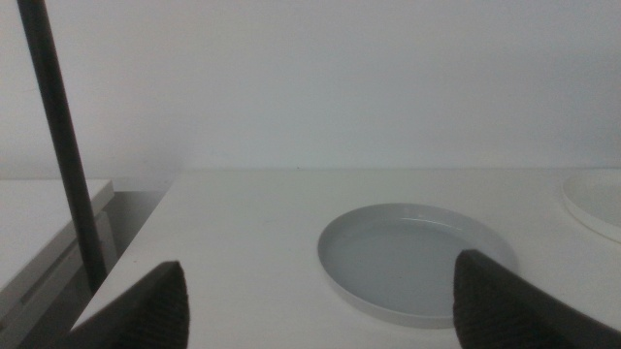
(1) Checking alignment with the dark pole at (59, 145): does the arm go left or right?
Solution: Left
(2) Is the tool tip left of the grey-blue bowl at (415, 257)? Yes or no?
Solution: Yes
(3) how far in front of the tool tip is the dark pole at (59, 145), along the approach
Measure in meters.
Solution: About 0.276 m
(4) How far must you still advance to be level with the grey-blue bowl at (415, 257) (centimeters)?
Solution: About 26.8 cm
